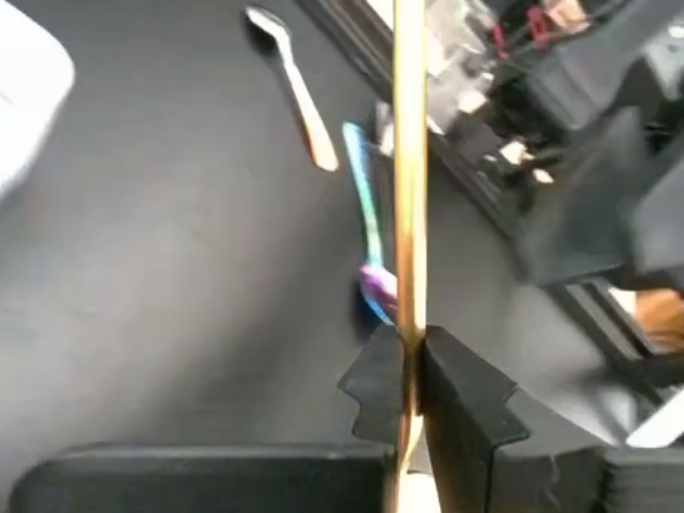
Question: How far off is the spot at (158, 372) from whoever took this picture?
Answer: 10.7 inches

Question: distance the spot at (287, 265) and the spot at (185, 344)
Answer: 3.7 inches

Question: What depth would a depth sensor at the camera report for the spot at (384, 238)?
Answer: 16.3 inches

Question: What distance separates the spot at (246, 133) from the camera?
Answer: 14.7 inches

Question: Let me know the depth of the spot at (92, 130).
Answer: 12.0 inches

